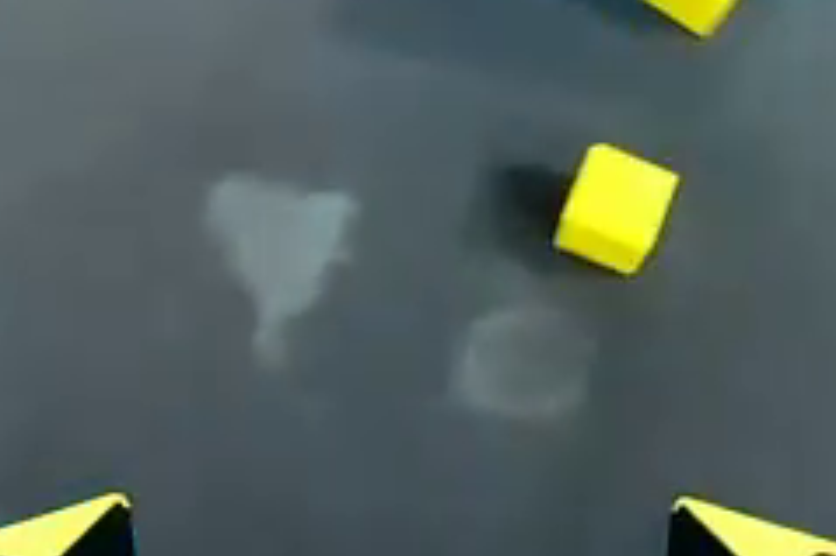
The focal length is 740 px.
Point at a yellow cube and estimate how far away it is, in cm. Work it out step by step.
Position in the image: (617, 208)
Endpoints: (595, 259), (636, 159)
Apparent span = sqrt((636 - 595)^2 + (259 - 159)^2) = 108 px
True span ≈ 3.7 cm
Depth = focal length * true span / apparent span = 740 * 3.7 / 108 = 25.4 cm
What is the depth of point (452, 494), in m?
0.240
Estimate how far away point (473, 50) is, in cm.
29.4
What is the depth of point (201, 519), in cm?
24.4
